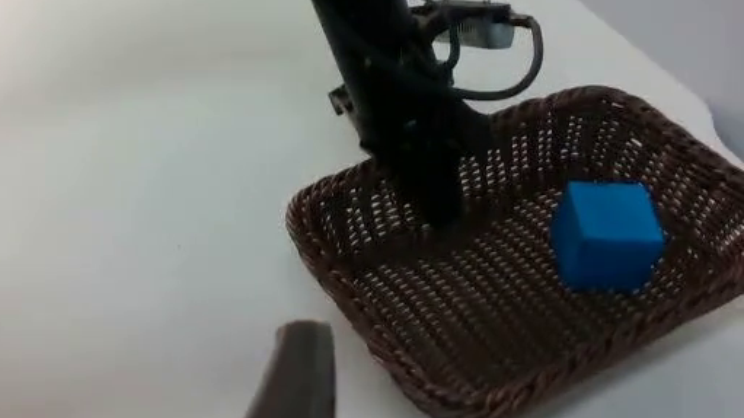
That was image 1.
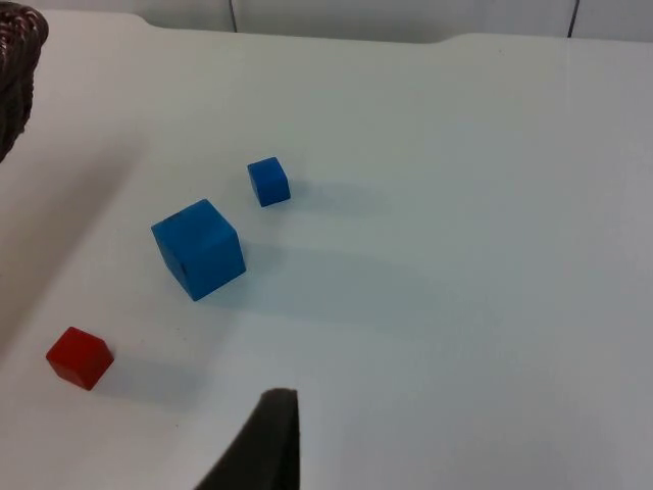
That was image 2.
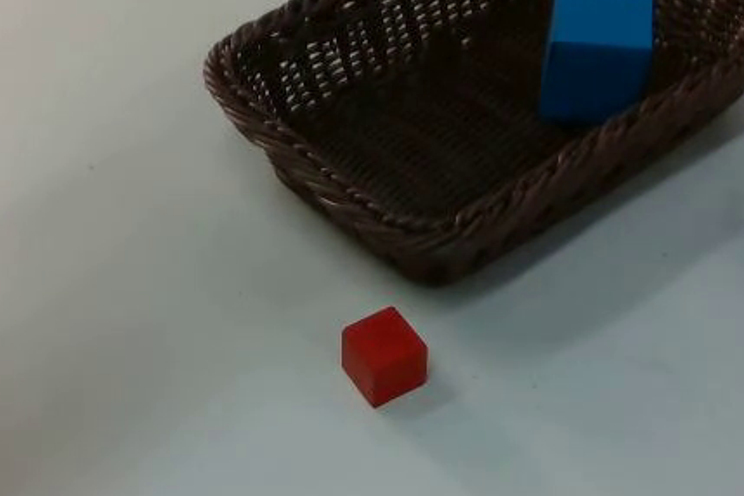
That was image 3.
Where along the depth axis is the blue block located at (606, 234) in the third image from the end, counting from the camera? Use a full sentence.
Relative to the camera, the blue block located at (606, 234) in the third image from the end sits at a depth of 58.4 centimeters.
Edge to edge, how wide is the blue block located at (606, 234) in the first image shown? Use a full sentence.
The blue block located at (606, 234) in the first image shown measures 7.9 centimeters across.
